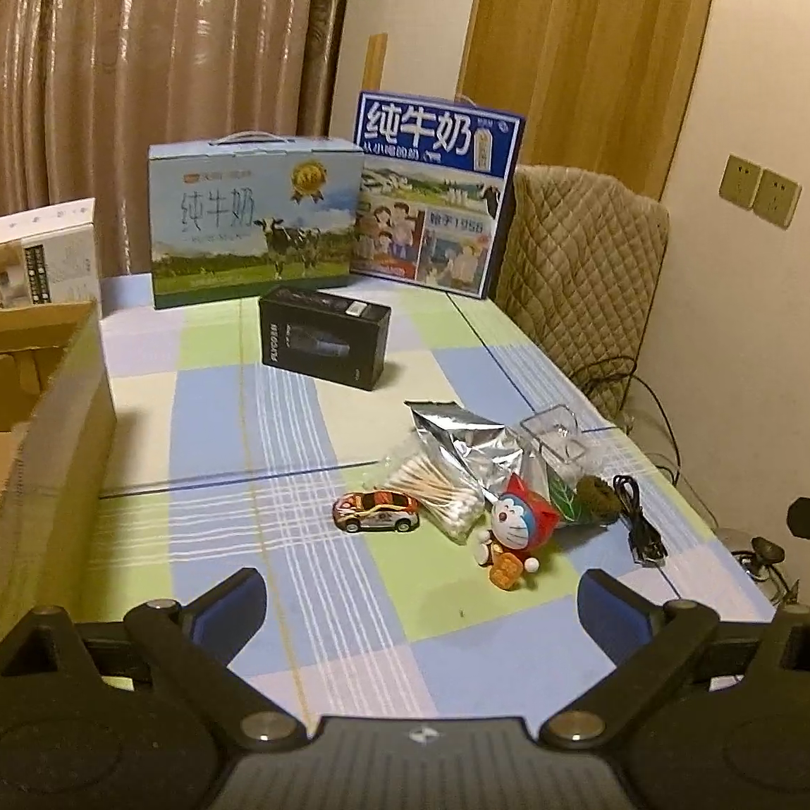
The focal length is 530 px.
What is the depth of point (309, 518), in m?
0.390
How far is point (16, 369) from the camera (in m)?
0.352
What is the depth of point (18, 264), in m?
0.448
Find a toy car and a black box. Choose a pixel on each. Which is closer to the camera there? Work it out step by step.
Toy car: pixel (379, 510), depth ~ 38.4 cm
Black box: pixel (313, 332), depth ~ 49.9 cm
Depths: 38.4 < 49.9
Answer: toy car
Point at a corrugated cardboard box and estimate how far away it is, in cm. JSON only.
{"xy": [34, 256], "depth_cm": 45.5}
